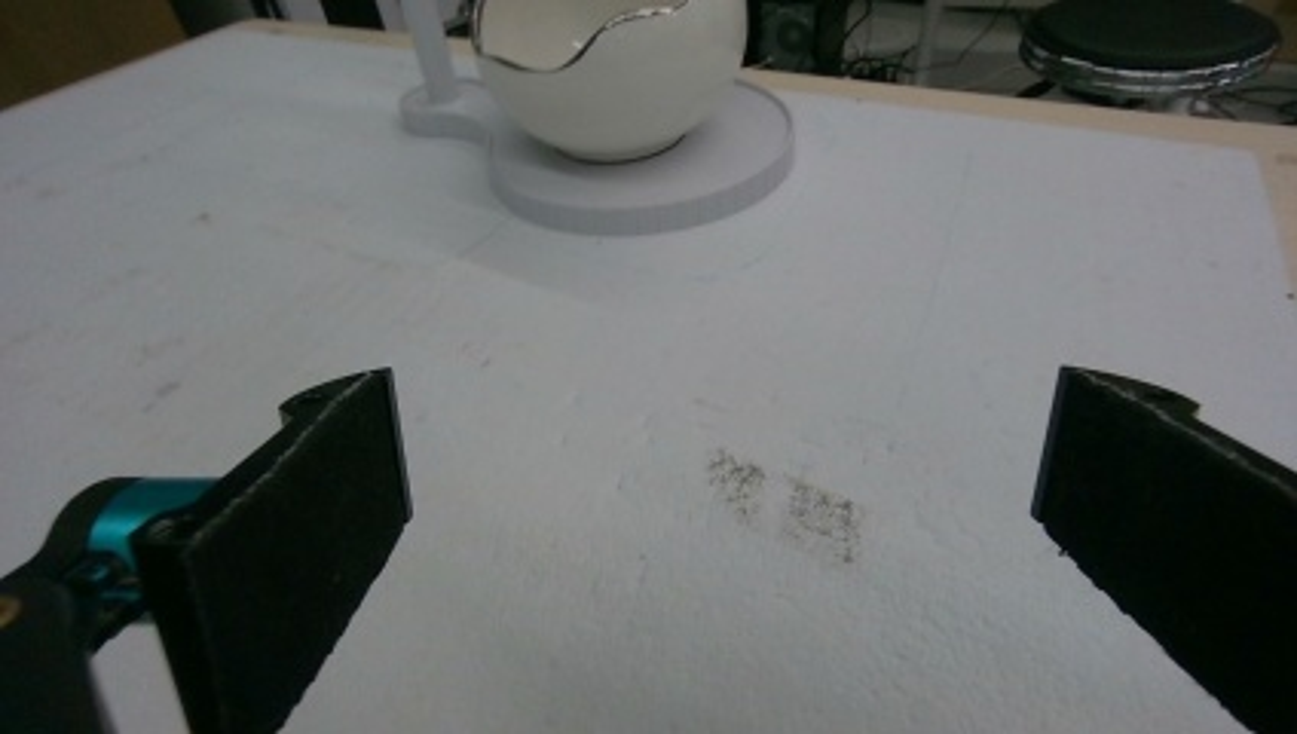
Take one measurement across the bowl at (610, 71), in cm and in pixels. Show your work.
Real span: about 11.6 cm
Edge pixels: (484, 81), (732, 81)
Span in the image = 732 - 484 = 248 px
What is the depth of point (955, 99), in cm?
40.1
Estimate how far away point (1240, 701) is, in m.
0.066
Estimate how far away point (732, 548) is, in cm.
19.3
